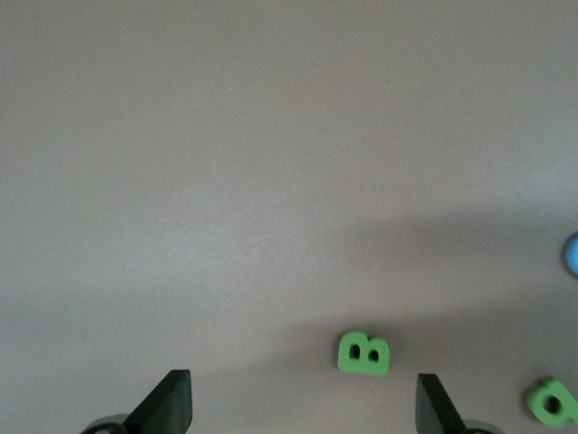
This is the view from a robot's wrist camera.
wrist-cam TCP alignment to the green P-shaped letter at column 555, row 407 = Right by 15.3 centimeters / down by 4.7 centimeters
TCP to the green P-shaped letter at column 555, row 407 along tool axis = 7.8 centimeters
